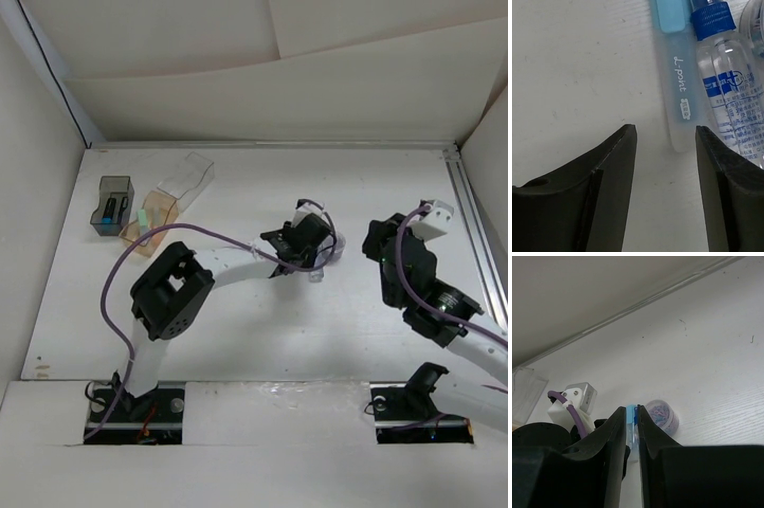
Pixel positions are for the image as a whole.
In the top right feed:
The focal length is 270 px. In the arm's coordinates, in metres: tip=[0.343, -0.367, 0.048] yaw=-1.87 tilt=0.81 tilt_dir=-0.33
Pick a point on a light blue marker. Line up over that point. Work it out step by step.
Light blue marker: pixel (674, 47)
Going straight down, the gripper lands at: (665, 121)
Gap right in the picture ≈ 0.006 m
Gap up in the picture ≈ 0.046 m
Picture right, in the arm's axes = (cos(yaw), sin(yaw)) = (cos(-1.87), sin(-1.87)) = (-0.295, -0.956)
Picture up, in the arm's axes = (-sin(yaw), cos(yaw)) = (0.956, -0.295)
Move = gap right × picture right + gap up × picture up = 0.006 × (-0.295, -0.956) + 0.046 × (0.956, -0.295) = (0.042, -0.019) m
New position = tip + move = (0.343, -0.367) + (0.042, -0.019) = (0.385, -0.386) m
Distance to move = √(0.042² + (-0.019)²) = 0.046 m
Lined up before moving (within 0.02 m)? 0.046 ≥ 0.02, so no
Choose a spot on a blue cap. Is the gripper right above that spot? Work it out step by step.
Blue cap: pixel (713, 19)
Going straight down, the gripper lands at: (665, 121)
Gap right in the picture ≈ 0.028 m
Gap up in the picture ≈ 0.060 m
Picture right, in the arm's axes = (cos(yaw), sin(yaw)) = (cos(-1.87), sin(-1.87)) = (-0.295, -0.956)
Picture up, in the arm's axes = (-sin(yaw), cos(yaw)) = (0.956, -0.295)
Move = gap right × picture right + gap up × picture up = 0.028 × (-0.295, -0.956) + 0.060 × (0.956, -0.295) = (0.049, -0.044) m
New position = tip + move = (0.343, -0.367) + (0.049, -0.044) = (0.392, -0.411) m
Distance to move = √(0.049² + (-0.044)²) = 0.066 m
Lined up (within 0.02 m)? 0.066 ≥ 0.02, so no
